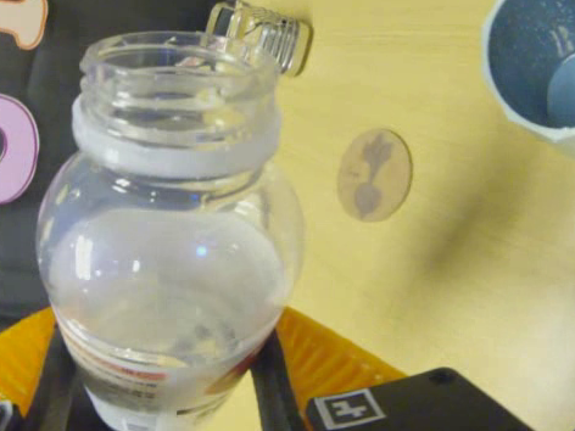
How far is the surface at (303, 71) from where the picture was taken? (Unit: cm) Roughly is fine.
~46 cm

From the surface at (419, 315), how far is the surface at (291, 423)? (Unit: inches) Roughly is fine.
~9 in

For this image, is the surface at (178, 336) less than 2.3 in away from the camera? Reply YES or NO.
NO

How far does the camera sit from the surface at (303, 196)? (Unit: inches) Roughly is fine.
~17 in

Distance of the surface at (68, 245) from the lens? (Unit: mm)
~79 mm

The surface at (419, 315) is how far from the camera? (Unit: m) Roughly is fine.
~0.29 m

